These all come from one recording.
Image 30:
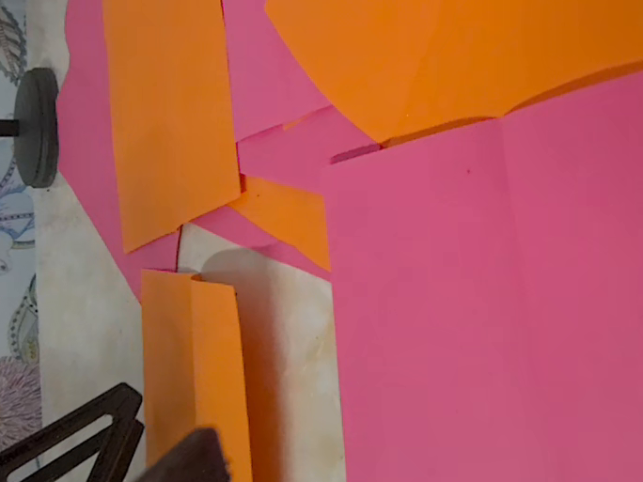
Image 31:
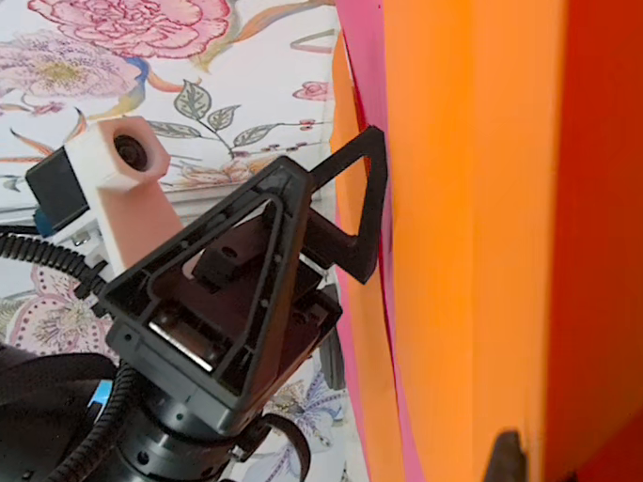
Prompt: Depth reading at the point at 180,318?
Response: 26.4 cm

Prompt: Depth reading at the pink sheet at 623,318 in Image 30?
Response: 16.7 cm

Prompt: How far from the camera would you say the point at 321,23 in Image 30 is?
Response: 28.0 cm

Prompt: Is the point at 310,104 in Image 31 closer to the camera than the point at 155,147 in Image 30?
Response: no

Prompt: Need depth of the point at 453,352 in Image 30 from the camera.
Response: 23.0 cm

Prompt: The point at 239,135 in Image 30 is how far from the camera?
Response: 36.6 cm

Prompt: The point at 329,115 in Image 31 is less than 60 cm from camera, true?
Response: no

